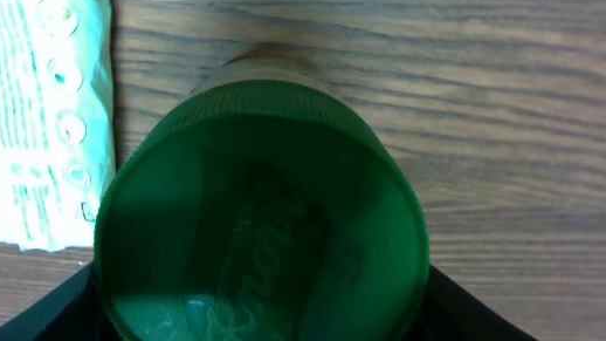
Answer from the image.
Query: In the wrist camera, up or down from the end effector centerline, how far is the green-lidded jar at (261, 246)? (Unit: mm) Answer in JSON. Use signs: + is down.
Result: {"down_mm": -22}
